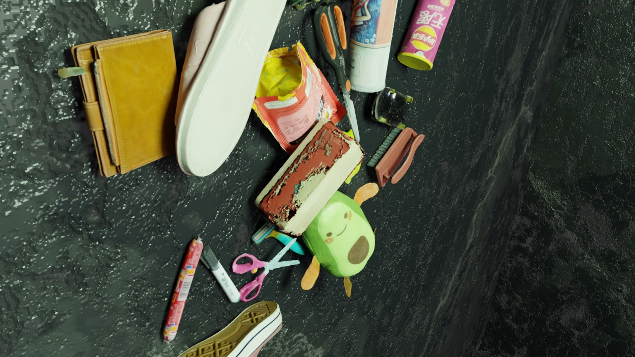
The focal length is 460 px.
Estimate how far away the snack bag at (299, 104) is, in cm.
66.4
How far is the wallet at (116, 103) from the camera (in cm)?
45.6
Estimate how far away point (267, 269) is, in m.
0.719
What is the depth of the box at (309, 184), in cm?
67.7
